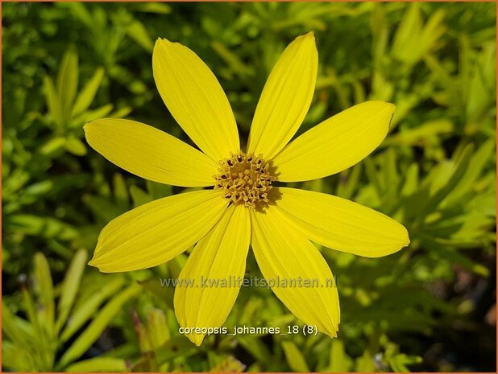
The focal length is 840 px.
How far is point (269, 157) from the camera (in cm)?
13.3
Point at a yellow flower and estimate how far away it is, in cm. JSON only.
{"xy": [244, 187], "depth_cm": 13.0}
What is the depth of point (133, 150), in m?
0.125
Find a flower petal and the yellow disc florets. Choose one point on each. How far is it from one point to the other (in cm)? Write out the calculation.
Flower petal: at (213, 273), depth ≈ 12.2 cm
Yellow disc florets: at (244, 179), depth ≈ 12.9 cm
Gap in the image plane ≈ 1.4 cm
Depth gap = 12.9 − 12.2 = 0.7 cm
Straight-line distance = √(gap in the image plane² + depth gap²) = √(1.4² + 0.7²) = 1.6 cm
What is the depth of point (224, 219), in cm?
12.9
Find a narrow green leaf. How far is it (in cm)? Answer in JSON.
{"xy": [97, 326], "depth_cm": 15.5}
